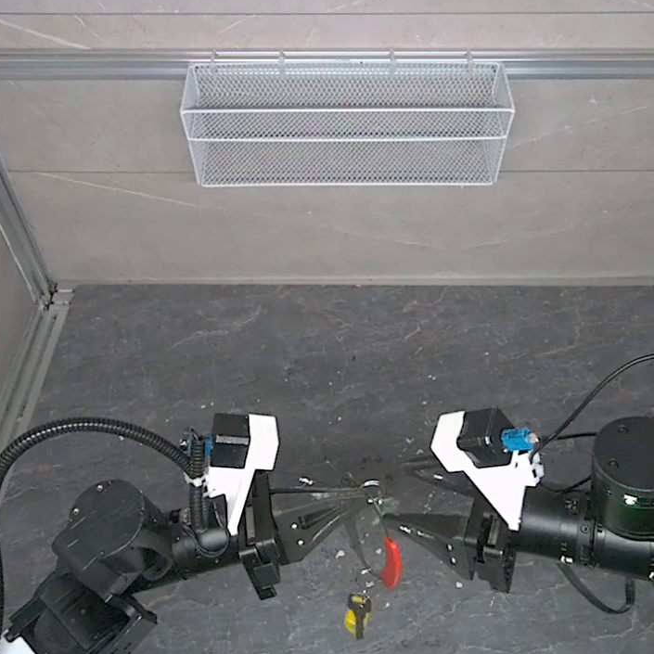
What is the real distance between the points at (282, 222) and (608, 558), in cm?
84.2
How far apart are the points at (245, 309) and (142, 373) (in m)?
0.211
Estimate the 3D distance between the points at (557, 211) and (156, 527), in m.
0.895
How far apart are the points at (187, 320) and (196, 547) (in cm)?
69.9
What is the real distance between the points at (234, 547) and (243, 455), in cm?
9.1
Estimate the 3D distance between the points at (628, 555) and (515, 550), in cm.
7.8
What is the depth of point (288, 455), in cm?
100.9
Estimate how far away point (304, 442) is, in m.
1.023
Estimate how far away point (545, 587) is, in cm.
88.5
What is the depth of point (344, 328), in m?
1.166
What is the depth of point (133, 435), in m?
0.457
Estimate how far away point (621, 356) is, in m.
1.138
